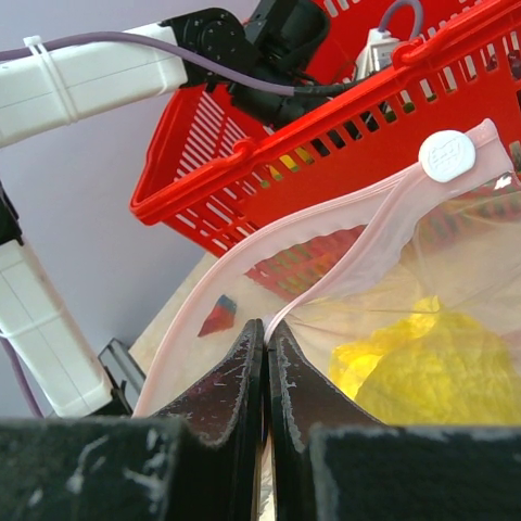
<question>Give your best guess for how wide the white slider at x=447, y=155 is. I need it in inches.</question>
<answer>about 0.7 inches</answer>
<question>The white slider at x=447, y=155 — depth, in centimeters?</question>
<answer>about 14.1 centimeters</answer>
